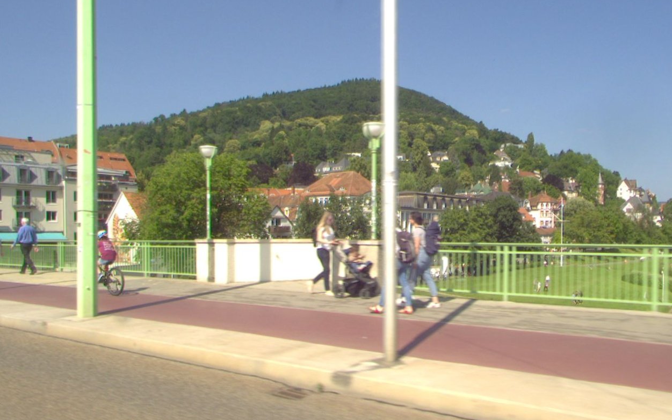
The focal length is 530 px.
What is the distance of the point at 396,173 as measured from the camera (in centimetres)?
560

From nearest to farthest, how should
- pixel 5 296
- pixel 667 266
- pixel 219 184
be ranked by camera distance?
pixel 667 266 → pixel 5 296 → pixel 219 184

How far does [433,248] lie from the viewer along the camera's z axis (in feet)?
29.3

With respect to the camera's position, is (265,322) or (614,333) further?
(265,322)

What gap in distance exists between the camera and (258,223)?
176ft

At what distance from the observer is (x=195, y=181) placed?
4949cm

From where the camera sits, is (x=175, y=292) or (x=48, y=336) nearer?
(x=48, y=336)

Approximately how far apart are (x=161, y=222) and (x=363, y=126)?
4058 centimetres

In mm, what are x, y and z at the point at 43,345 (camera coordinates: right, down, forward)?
(-4123, 1855, 7825)

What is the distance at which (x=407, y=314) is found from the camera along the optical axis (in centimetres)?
842

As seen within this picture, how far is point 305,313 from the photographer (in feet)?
28.5

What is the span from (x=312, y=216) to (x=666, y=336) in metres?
63.7

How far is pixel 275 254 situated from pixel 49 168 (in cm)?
7345

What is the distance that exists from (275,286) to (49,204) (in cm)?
7412

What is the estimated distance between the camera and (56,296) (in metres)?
11.8

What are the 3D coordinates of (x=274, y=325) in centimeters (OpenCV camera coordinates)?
(-88, 162, 775)

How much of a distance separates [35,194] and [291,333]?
260 ft

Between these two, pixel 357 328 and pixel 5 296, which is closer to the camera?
pixel 357 328

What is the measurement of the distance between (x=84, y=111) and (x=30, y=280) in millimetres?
8647

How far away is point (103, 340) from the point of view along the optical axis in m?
7.74

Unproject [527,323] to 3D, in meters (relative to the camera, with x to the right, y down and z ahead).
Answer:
(2.80, 1.59, 7.42)

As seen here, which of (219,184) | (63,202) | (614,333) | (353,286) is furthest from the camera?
(63,202)

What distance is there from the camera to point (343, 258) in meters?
10.6
